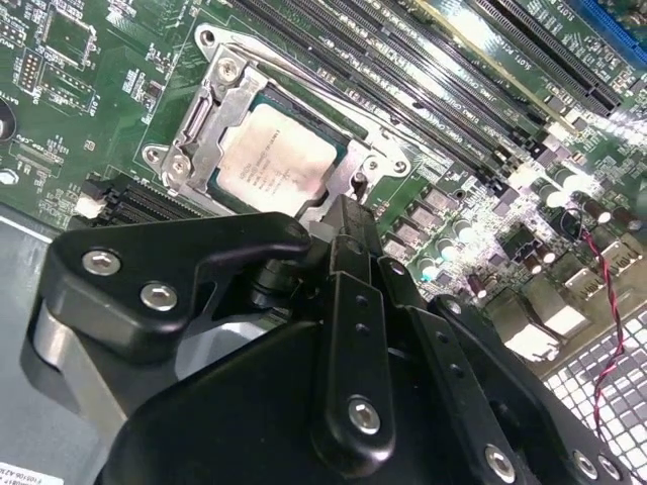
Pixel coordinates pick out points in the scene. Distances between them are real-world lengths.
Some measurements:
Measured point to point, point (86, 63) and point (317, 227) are 11.7cm apart.
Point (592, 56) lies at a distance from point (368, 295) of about 14.2cm.
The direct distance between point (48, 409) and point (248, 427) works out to 12.2cm.
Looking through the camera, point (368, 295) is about 9.6cm away.
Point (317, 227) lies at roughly 13.2cm from the camera.
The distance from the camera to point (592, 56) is 15.6cm.
